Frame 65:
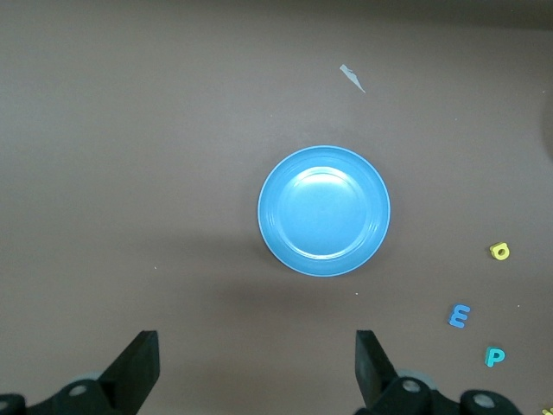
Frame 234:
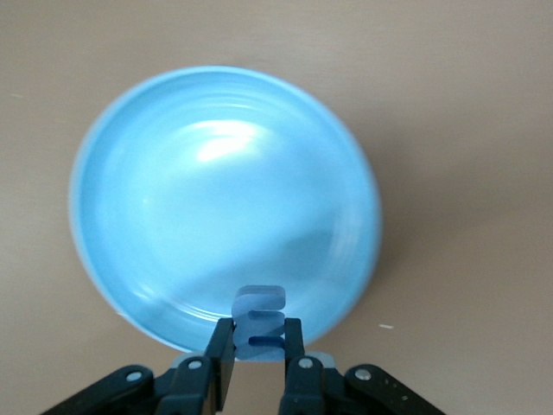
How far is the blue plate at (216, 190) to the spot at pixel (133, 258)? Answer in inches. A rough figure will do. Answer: around 3 in
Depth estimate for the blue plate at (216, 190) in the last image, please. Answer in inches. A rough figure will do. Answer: around 9 in
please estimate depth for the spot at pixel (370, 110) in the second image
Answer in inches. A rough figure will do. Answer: around 8 in
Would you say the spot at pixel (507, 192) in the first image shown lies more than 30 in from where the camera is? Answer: no
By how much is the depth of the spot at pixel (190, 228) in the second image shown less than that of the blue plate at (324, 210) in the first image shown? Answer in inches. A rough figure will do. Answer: 11 in
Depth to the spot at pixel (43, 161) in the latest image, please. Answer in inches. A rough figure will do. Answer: around 9 in
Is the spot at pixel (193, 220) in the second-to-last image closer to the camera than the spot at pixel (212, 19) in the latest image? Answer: no
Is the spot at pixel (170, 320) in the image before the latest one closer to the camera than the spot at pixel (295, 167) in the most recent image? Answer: no
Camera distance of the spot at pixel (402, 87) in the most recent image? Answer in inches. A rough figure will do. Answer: around 8 in
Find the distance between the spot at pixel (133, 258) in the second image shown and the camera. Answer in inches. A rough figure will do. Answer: around 9 in
